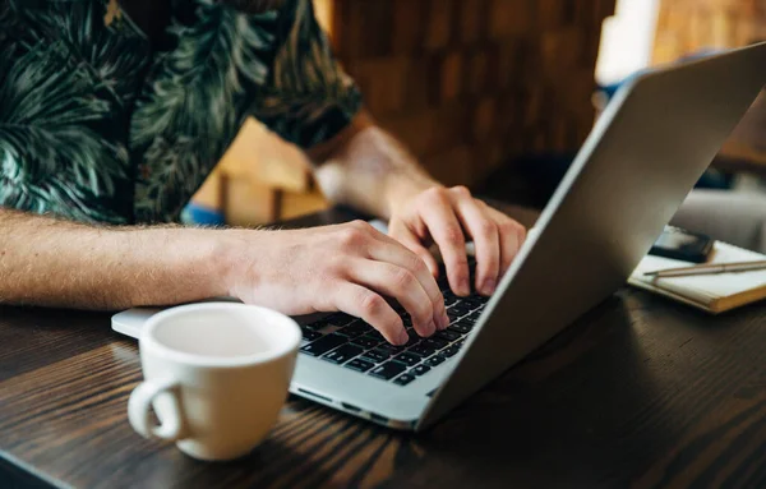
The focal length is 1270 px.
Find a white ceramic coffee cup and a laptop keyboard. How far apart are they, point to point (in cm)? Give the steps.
White ceramic coffee cup: pixel (213, 377), depth ≈ 78.3 cm
Laptop keyboard: pixel (386, 355), depth ≈ 95.1 cm
Gap in the image plane ≈ 10.6 cm
Depth gap = 95.1 - 78.3 = 16.8 cm
Distance = √(gap in the image plane² + depth gap²) = √(10.6² + 16.8²) = 19.9 cm
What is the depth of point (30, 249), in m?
1.09
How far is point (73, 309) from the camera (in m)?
1.05
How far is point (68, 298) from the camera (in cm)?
104.7
